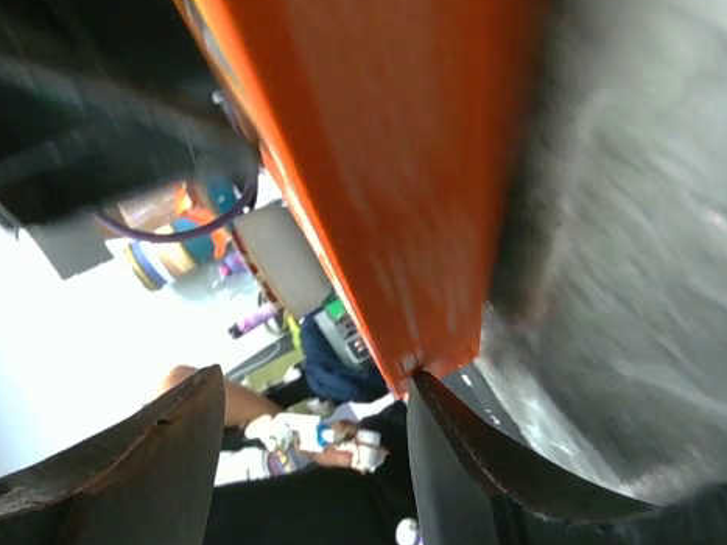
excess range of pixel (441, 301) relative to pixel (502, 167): 3.3 centimetres
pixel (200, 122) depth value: 16.2 centimetres
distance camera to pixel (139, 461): 8.7 centimetres
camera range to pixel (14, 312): 273.3 centimetres
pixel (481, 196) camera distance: 9.2 centimetres
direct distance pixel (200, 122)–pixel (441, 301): 8.5 centimetres
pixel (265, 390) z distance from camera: 112.1 centimetres
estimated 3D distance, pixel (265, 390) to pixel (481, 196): 107.3 centimetres
